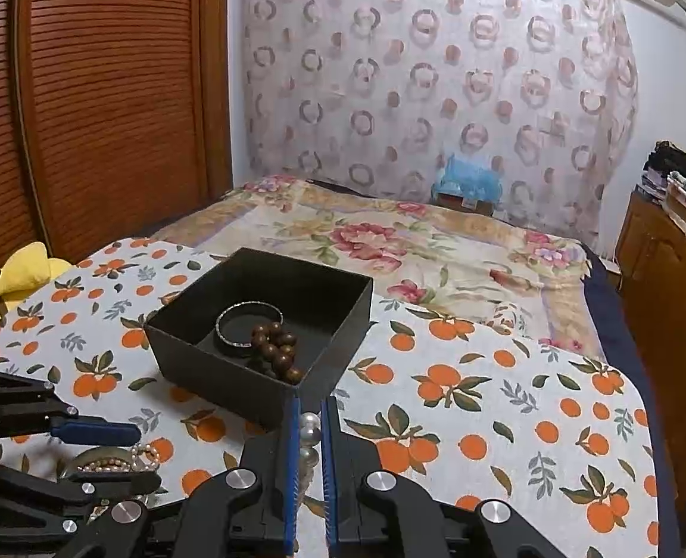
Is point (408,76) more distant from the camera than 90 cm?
Yes.
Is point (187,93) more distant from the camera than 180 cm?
No.
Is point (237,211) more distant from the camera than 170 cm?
No.
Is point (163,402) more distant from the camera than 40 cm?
No.
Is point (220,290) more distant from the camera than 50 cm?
No.
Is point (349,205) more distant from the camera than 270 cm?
No.
